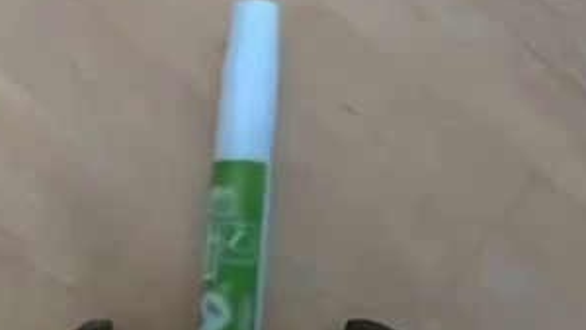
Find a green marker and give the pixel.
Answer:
(223,252)

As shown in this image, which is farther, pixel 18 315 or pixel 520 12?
pixel 520 12

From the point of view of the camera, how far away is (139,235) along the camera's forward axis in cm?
8.1

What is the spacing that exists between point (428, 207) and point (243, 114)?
0.028 m

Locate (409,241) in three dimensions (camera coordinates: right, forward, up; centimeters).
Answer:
(1.5, 9.0, -1.0)

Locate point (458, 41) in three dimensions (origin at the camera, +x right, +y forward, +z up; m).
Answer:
(0.022, 0.097, 0.017)

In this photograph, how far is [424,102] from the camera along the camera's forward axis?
0.308 feet

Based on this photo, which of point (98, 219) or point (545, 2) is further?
point (545, 2)

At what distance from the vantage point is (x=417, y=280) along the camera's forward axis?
89 millimetres

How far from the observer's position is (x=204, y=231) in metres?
0.084

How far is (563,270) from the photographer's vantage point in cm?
9.4

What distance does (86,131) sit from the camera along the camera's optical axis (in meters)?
0.082

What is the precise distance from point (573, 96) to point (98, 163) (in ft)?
0.217

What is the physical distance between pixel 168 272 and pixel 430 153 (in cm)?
3.9

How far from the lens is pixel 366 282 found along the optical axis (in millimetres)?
87

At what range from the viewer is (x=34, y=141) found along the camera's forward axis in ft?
0.261

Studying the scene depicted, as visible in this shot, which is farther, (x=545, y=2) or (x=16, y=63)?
(x=545, y=2)
